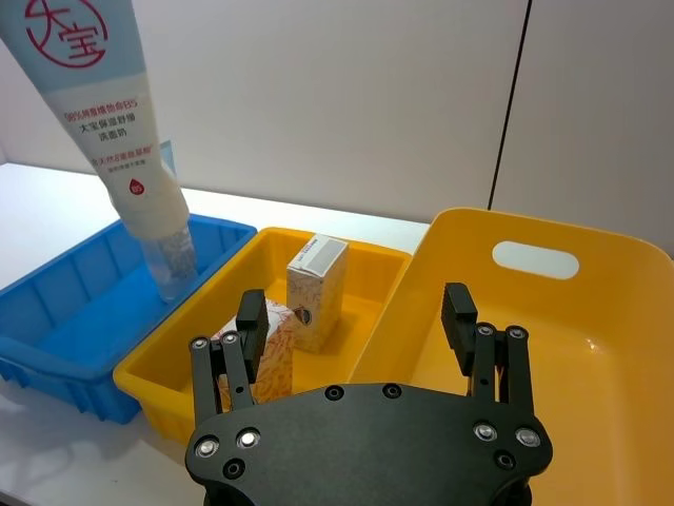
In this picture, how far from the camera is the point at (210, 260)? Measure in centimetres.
53.7
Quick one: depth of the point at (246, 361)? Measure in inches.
5.9
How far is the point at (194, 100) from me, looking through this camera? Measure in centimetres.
64.0
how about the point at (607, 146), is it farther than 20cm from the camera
Yep
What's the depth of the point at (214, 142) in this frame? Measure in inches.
26.5
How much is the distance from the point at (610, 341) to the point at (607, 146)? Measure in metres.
0.239
